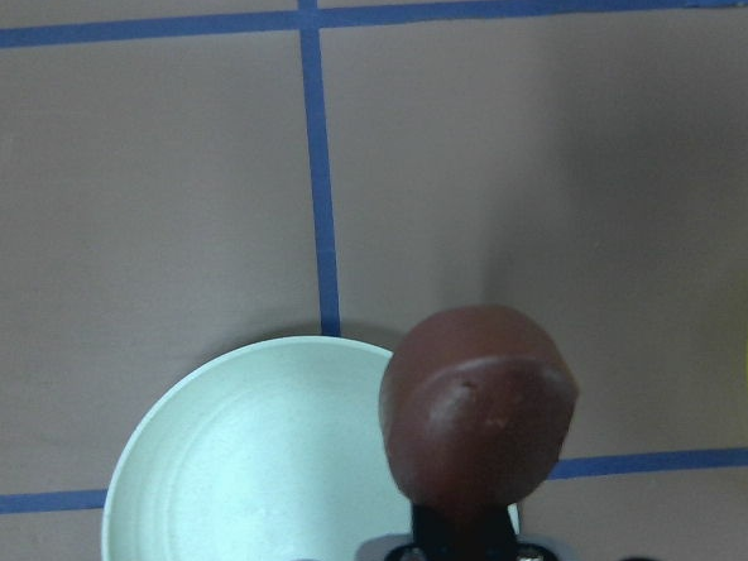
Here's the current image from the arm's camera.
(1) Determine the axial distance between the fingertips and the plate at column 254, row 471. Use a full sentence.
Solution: The along-axis distance from the fingertips to the plate at column 254, row 471 works out to 5.5 inches.
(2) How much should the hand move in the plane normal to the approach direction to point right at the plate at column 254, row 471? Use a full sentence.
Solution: The sideways and vertical offset from the gripper's axis to the plate at column 254, row 471 is 3.6 inches left and 1.8 inches down.
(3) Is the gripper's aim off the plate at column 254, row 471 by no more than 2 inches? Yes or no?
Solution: No.
